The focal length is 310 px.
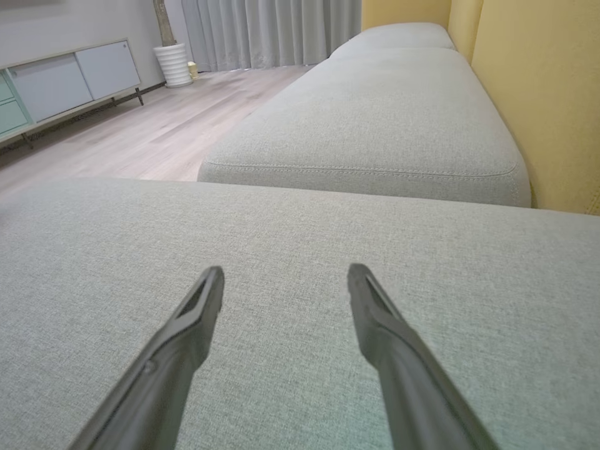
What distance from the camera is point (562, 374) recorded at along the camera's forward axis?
15.3cm

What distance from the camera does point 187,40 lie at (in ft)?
12.345

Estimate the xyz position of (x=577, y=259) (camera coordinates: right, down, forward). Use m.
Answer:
(0.200, 0.025, 0.227)

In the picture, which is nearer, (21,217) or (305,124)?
(21,217)

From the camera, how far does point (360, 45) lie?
60.14 inches

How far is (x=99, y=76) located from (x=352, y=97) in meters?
2.388

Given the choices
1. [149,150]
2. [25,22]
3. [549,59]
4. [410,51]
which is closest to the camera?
[549,59]

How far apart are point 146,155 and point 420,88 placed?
142.2 cm

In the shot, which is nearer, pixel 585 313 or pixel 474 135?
pixel 585 313

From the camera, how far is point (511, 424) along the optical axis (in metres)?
0.135

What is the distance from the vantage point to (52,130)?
2296 millimetres

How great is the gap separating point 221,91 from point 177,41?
121.8 centimetres

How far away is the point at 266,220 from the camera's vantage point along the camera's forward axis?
30.0 centimetres

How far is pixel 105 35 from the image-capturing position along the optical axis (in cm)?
263.0

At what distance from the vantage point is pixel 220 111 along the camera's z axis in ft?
7.250

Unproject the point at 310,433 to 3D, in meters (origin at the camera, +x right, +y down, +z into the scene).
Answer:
(0.005, 0.098, 0.137)

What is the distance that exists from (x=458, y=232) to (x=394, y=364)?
8.83 inches

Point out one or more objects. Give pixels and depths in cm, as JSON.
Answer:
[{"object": "low cabinet", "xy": [5, 94], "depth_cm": 167.7}, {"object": "yellow backrest", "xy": [586, 94], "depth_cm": 39.3}]
